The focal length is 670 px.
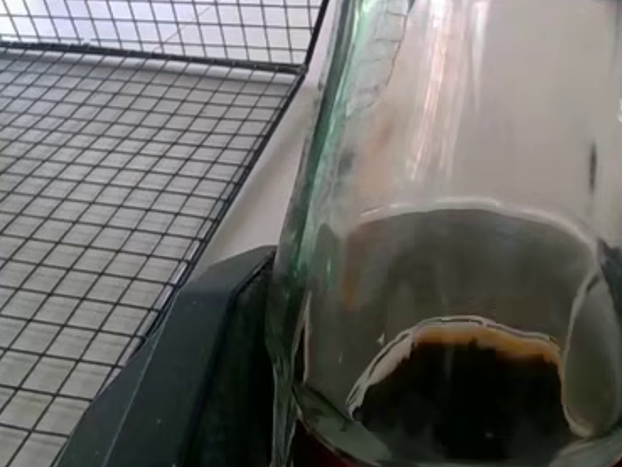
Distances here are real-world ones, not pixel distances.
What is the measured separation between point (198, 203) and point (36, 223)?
5.9cm

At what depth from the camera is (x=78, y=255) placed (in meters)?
0.24

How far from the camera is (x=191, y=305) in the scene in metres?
0.08

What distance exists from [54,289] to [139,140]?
0.09m

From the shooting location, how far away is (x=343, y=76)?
0.07 metres

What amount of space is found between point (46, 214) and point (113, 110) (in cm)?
7.3

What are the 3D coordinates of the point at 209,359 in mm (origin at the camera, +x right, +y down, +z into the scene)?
(-10, 13, 69)

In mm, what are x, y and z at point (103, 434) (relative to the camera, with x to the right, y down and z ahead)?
(-19, 19, 65)

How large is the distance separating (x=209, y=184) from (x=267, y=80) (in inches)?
3.41

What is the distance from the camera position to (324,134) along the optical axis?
2.81 inches

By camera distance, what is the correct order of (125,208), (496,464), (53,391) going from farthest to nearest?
1. (125,208)
2. (53,391)
3. (496,464)

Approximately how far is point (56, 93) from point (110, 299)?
0.15 meters

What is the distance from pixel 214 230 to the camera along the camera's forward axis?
242mm

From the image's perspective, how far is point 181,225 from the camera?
24.8 centimetres

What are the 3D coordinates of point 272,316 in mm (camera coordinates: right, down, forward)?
(-4, 9, 76)

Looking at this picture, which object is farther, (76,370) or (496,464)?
(76,370)

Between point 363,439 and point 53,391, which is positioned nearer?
point 363,439

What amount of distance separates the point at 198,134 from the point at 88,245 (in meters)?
0.07

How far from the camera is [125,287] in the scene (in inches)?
8.90

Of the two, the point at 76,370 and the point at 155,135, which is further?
the point at 155,135

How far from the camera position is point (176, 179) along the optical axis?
26.9 cm

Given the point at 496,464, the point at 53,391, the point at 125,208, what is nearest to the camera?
the point at 496,464

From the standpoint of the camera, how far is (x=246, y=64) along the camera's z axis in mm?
336
